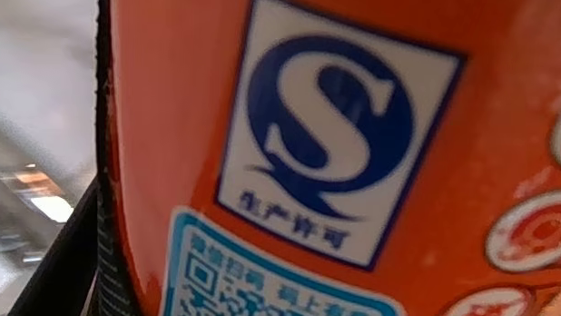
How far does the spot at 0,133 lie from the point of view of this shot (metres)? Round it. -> About 0.50 metres.
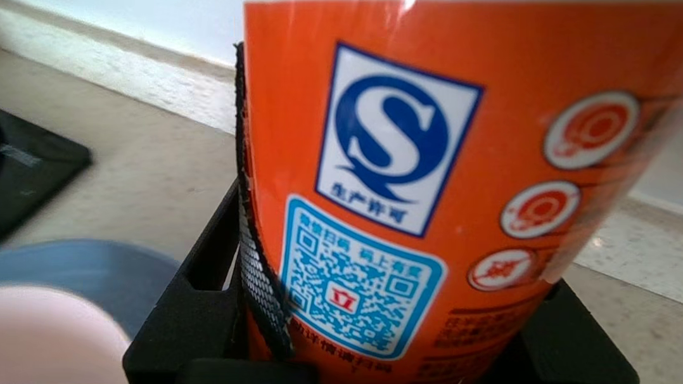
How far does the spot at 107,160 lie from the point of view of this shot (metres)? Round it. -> About 0.27 metres.
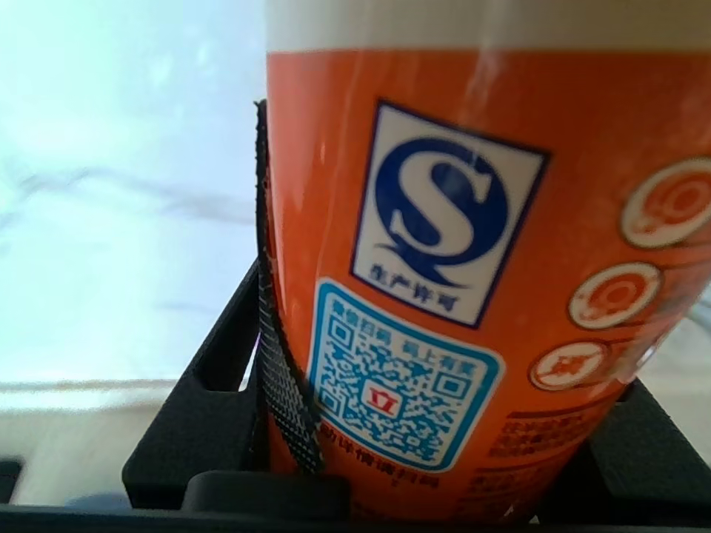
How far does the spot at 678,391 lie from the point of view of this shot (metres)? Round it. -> About 0.62 metres.
